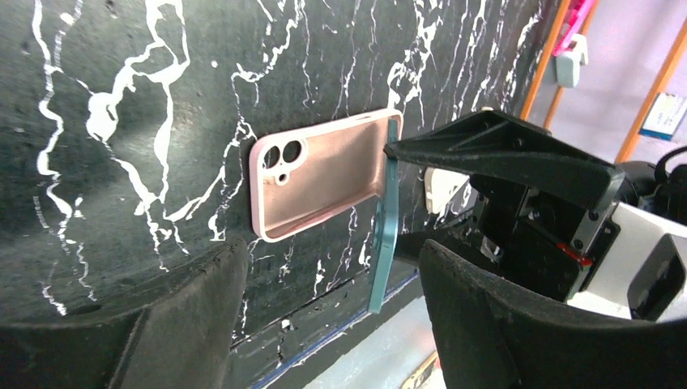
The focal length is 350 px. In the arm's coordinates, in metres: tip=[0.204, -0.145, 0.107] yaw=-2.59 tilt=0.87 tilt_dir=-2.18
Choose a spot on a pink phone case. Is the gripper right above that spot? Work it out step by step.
Pink phone case: at (311, 182)
Spot straight below the gripper: (215, 169)
Gap right in the image ≈ 0.070 m
Gap up in the image ≈ -0.037 m
Image right, in the arm's axes = (cos(yaw), sin(yaw)) = (cos(-2.59), sin(-2.59)) = (-0.852, -0.524)
Image up, in the arm's axes = (-sin(yaw), cos(yaw)) = (0.524, -0.852)
Move = gap right * image right + gap up * image up = 0.070 * (-0.852, -0.524) + (-0.037) * (0.524, -0.852) = (-0.079, -0.005) m
Target = tip + move = (0.204, -0.145) + (-0.079, -0.005) = (0.125, -0.150) m
Distance to move = sqrt((-0.079)^2 + (-0.005)^2) = 0.079 m
Lined up (within 0.02 m)? 0.079 >= 0.02, so no
